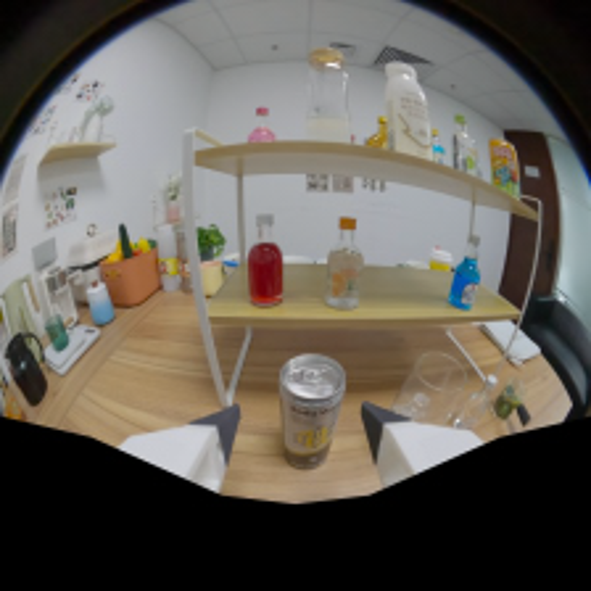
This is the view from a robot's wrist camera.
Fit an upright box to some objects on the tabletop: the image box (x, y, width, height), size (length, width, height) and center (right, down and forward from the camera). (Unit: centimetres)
- silver beverage can: [280, 354, 66, 116], [5.0, 4.9, 14.6], [1.2, 13.2, 20.2] cm

